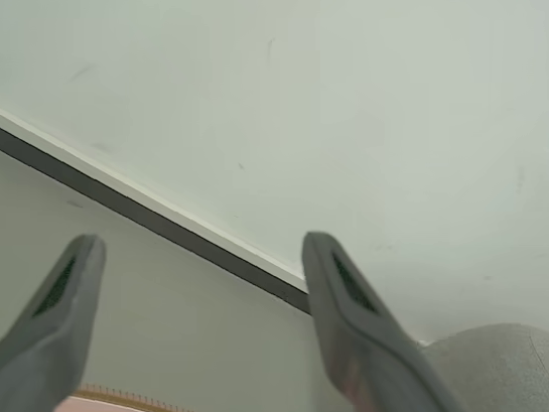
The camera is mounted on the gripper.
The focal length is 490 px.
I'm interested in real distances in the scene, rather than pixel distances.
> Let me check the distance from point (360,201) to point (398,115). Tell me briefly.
Approximately 0.153 m.
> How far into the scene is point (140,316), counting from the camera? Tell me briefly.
Maybe 0.694 m.
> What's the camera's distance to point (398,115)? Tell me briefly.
Roughly 0.738 m from the viewpoint.
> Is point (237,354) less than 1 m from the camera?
Yes.
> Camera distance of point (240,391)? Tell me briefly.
The depth is 0.727 m.
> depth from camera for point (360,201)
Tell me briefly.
Close to 0.820 m.
